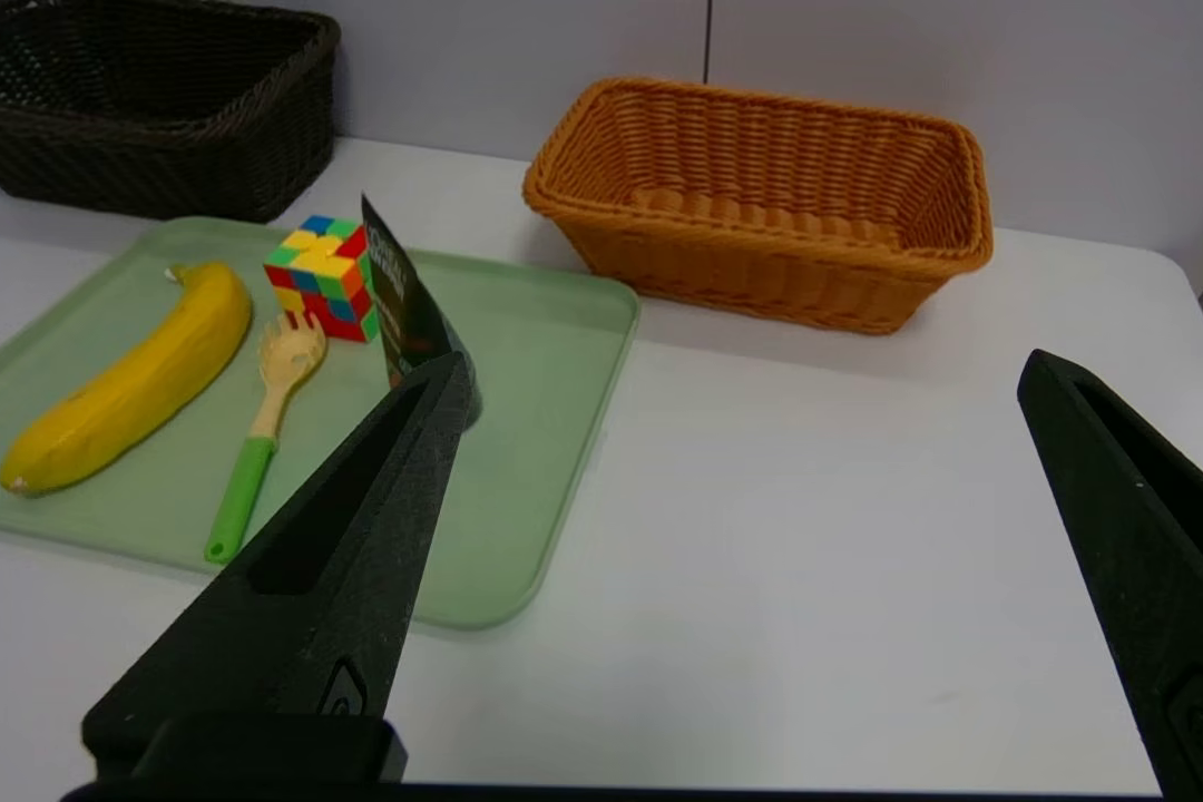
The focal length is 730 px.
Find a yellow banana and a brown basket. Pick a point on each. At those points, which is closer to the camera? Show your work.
Yellow banana: pixel (136, 393), depth ~ 39.2 cm
Brown basket: pixel (760, 204), depth ~ 59.2 cm
Compare the depths: 39.2 < 59.2
Answer: yellow banana
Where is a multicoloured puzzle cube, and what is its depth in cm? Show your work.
Location: (320, 269)
Edges: (310, 217), (327, 333)
Apparent size = sqrt((327 - 310)**2 + (333 - 217)**2) = 117 px
Physical size ~ 7.3 cm
Depth = focal length * physical size / apparent size = 730 * 7.3 / 117 = 45.5 cm
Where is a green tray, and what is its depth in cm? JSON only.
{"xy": [543, 321], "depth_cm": 48.4}
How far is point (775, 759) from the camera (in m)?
0.309
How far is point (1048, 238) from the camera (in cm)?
57.4
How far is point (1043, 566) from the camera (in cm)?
37.5
